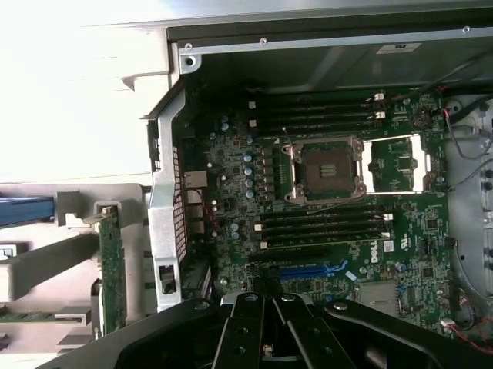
Which way, right or left, is the wrong direction to pan the camera to centre the CPU socket?
=> left
Would the left arm have the shorter reach to the CPU socket, if arms stood at the photo's left and right edges?
=> no
